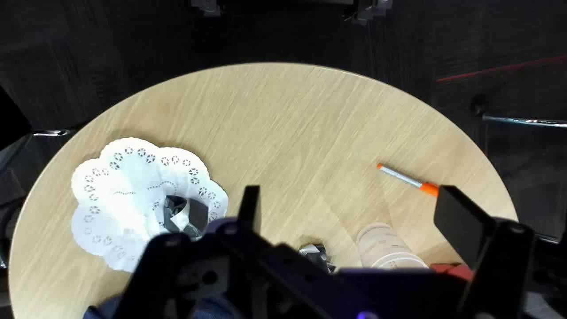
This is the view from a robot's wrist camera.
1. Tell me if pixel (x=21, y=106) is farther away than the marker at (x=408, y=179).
yes
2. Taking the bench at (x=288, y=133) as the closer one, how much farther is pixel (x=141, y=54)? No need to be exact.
627 mm
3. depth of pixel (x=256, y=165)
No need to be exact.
490 mm
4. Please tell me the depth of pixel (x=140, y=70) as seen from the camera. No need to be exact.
1117 mm
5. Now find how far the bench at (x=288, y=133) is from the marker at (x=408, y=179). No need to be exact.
203 mm
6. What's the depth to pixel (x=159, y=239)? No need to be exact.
107 mm
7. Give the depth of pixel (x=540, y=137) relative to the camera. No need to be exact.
1277 mm
